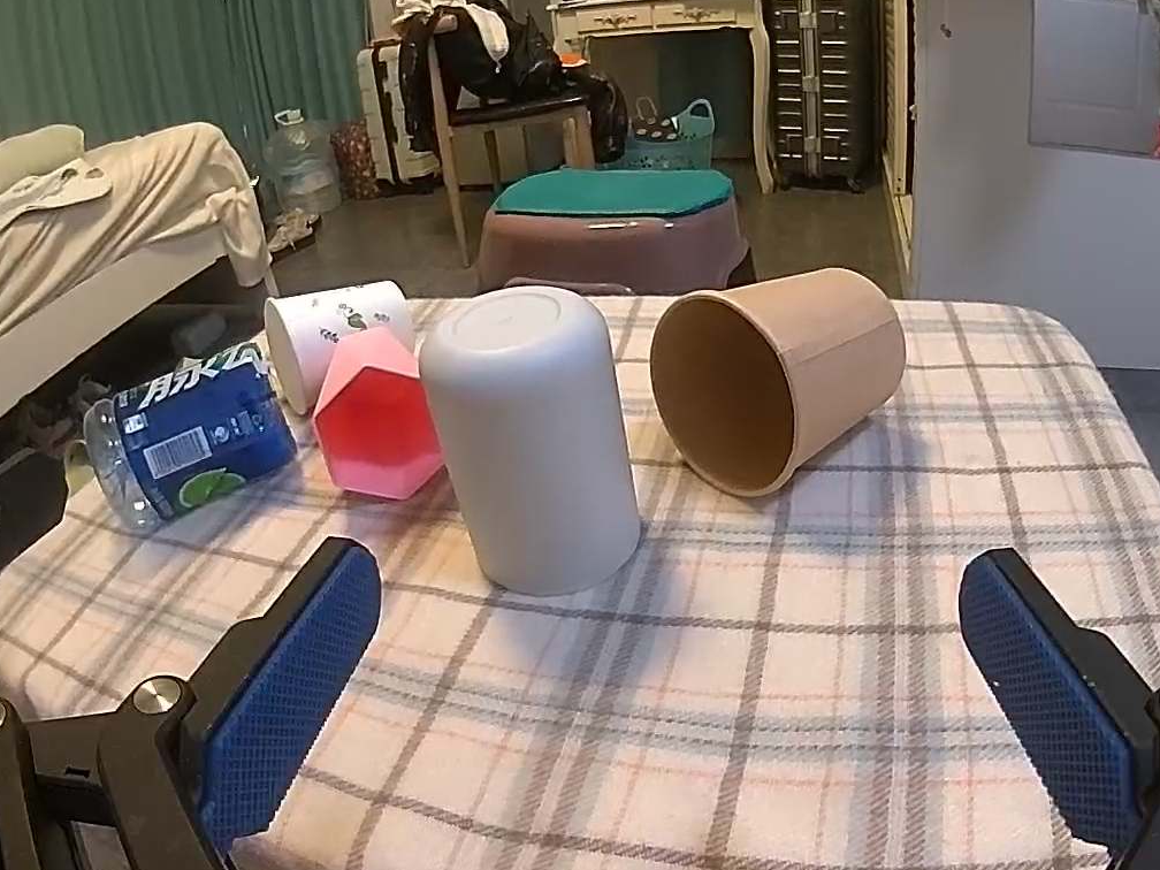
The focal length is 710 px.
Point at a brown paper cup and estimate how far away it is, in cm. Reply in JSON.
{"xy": [740, 363], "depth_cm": 34.5}
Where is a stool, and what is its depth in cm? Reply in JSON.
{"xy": [573, 228], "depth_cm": 81.8}
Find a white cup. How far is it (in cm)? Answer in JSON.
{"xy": [305, 326], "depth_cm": 36.3}
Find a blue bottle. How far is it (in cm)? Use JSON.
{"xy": [170, 445], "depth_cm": 28.2}
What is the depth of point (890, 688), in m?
0.21
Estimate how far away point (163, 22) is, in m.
2.57
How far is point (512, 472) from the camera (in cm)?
23.3
